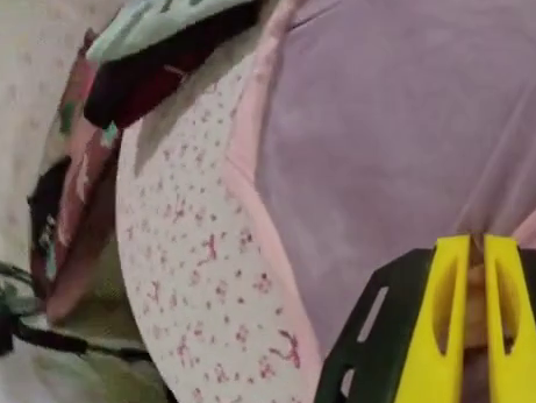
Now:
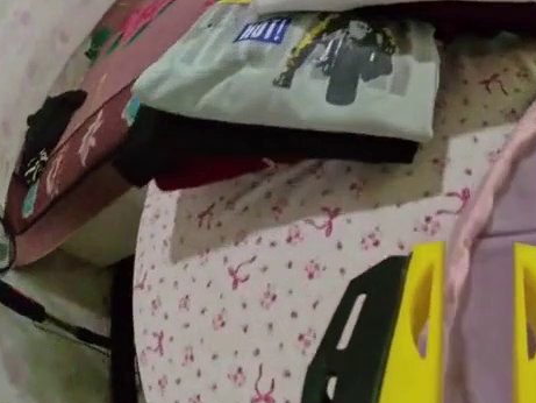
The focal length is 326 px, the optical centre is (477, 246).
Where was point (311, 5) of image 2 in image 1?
out of view
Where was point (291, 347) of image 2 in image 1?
[192, 168]
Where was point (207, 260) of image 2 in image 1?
[152, 156]
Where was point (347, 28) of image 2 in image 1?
out of view
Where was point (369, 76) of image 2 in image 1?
out of view
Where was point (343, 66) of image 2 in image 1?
out of view
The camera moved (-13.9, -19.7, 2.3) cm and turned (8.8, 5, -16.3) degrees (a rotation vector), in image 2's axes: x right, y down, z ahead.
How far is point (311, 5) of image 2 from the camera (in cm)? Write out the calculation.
Match in image 1: out of view, so can't triangulate
Estimated depth ≈ 17.8 cm
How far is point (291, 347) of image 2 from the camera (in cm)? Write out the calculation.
Match in image 1: (192, 168)
Lens distortion: too large to triangulate
Estimated depth ≈ 21.5 cm
